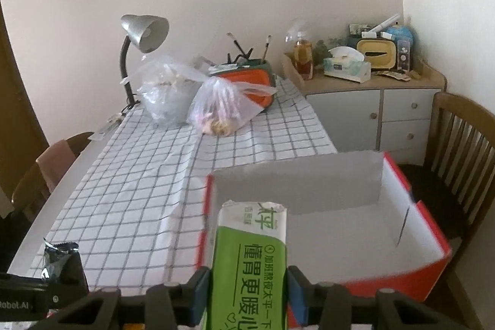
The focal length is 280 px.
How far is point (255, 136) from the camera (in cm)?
70.1
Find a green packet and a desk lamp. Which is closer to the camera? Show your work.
Green packet: at (247, 298), depth ≈ 12.3 cm
Desk lamp: at (146, 31), depth ≈ 71.7 cm
Comparison: 12.3 < 71.7
Closer: green packet
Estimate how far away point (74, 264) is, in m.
0.19
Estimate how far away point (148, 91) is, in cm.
78.4
